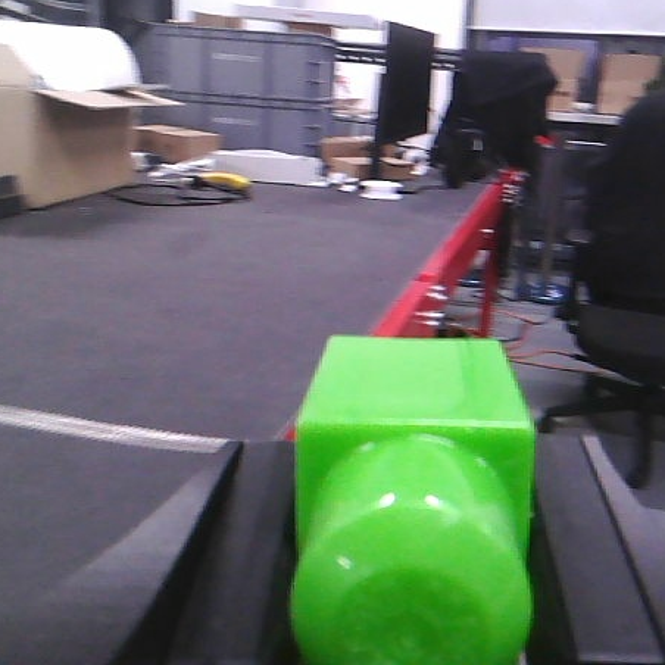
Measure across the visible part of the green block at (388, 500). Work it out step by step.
Physical size ≈ 3.1 cm
Edges: (294, 499), (533, 502)
Apparent size = √((533 - 294)² + (502 - 499)²) = 239 px
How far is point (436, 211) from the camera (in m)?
1.961
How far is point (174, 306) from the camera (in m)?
1.088
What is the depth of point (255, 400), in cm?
78.9
